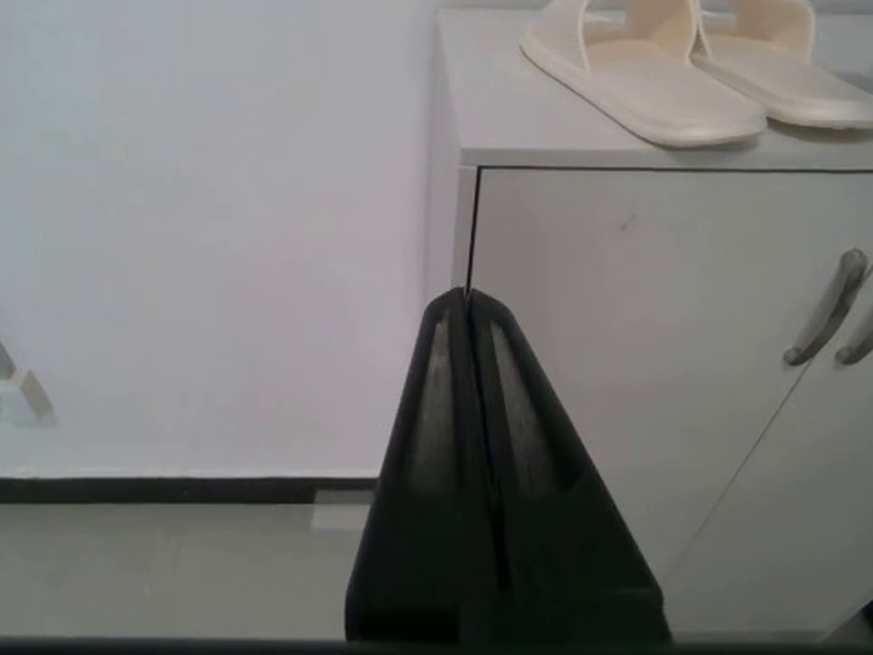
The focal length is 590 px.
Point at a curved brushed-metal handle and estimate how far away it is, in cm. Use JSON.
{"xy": [853, 262], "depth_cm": 29.8}
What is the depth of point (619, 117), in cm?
26.6
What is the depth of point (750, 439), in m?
0.405
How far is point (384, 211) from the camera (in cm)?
53.2
